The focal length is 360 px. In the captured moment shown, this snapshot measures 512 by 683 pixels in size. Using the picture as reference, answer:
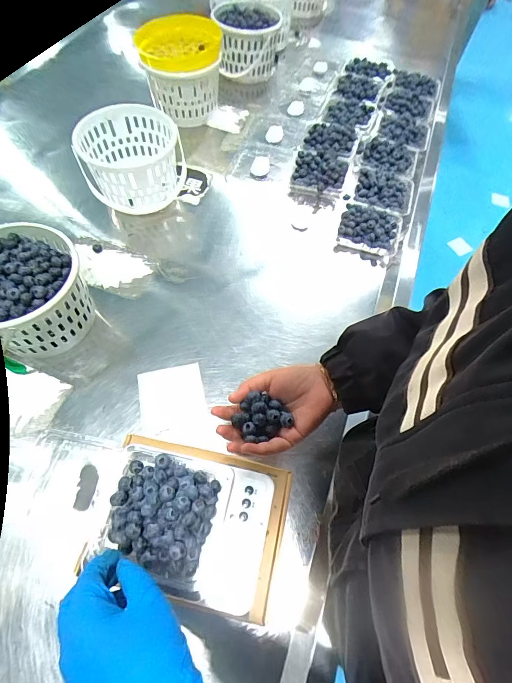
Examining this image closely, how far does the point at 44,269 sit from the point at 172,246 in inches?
14.77

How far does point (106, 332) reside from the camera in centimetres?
59.8

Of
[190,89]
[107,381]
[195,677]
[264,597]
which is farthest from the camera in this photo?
[190,89]

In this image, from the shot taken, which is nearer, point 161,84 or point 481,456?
point 481,456

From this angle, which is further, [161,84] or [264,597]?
[161,84]

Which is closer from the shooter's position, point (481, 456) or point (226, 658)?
point (481, 456)

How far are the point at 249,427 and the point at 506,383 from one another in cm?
28.0

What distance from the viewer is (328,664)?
0.392 meters

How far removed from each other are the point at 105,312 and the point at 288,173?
506 mm

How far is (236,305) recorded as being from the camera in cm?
61.4

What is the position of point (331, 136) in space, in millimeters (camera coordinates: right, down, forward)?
(168, -452, 788)

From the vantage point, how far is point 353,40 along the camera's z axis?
4.961 ft

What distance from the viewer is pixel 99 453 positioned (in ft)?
1.661

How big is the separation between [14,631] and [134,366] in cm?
33.9

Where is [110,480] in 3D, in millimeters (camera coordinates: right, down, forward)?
(-200, 191, 491)

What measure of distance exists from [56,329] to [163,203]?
14.42 inches

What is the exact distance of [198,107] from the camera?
94.0cm

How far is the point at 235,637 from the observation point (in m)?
0.415

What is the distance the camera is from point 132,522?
0.359m

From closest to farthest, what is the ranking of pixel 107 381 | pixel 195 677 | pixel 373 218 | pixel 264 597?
pixel 195 677
pixel 264 597
pixel 107 381
pixel 373 218

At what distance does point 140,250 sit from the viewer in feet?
2.749

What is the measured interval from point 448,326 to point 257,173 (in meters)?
0.709

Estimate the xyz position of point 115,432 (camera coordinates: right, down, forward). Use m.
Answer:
(-0.204, 0.132, 0.516)
